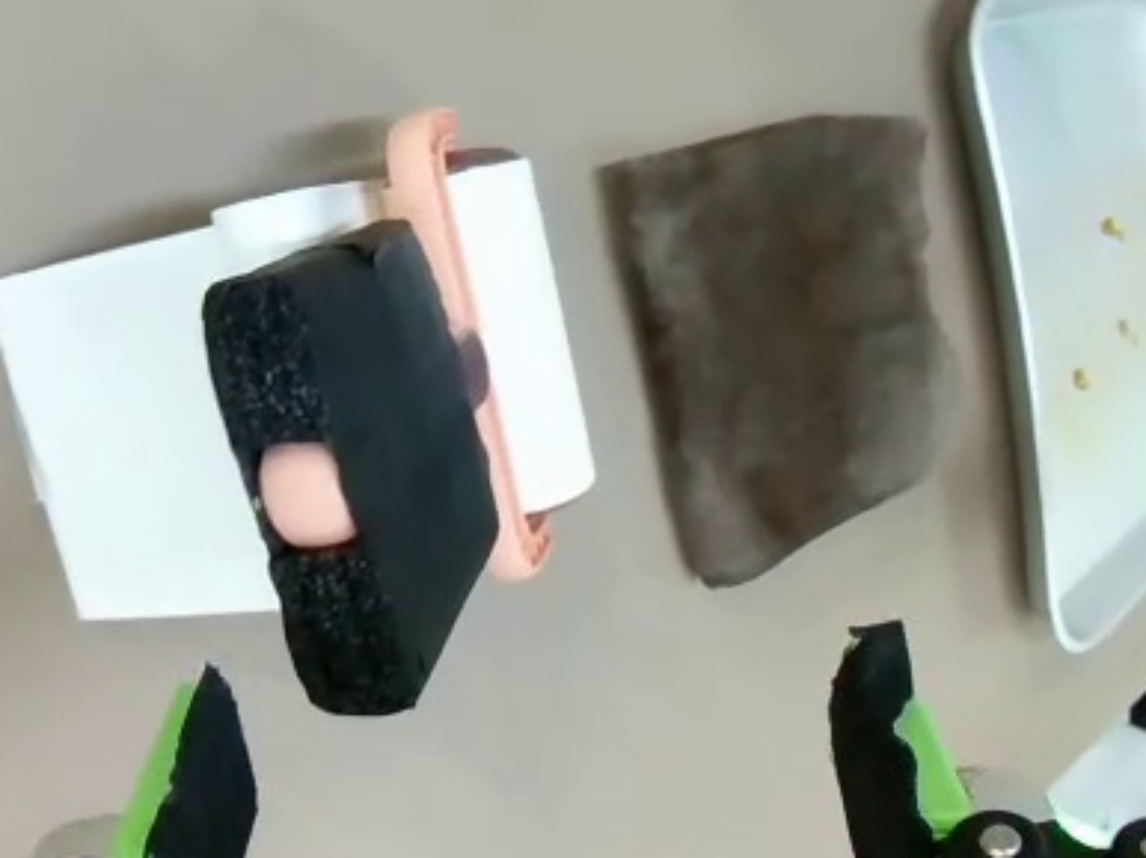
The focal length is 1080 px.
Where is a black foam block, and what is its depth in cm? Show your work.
Pixel: (328, 342)
Edges: (302, 254), (427, 682)
Apparent size = sqrt((427 - 302)^2 + (682 - 254)^2) = 446 px
Actual size: about 8.0 cm
Depth = focal length * actual size / apparent size = 1080 * 8.0 / 446 = 19.4 cm
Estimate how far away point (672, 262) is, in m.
0.383
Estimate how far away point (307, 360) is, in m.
0.176
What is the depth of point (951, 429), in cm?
46.1
